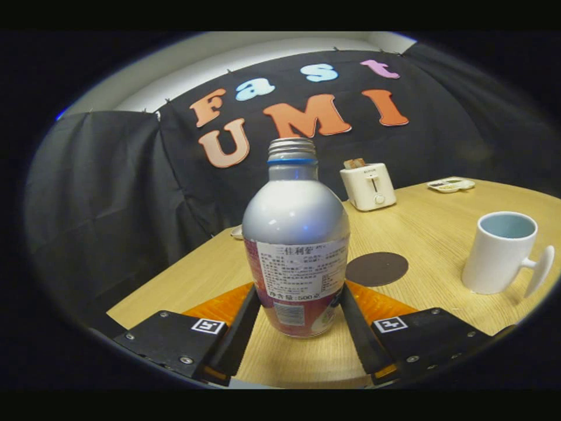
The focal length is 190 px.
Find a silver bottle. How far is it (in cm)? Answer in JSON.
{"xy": [295, 220], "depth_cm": 9.1}
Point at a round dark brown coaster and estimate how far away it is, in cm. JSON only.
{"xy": [376, 269], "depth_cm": 22.7}
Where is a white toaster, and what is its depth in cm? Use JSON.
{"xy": [368, 186], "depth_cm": 48.2}
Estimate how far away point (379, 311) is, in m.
0.089
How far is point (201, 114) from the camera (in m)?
0.763
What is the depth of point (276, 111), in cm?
69.3
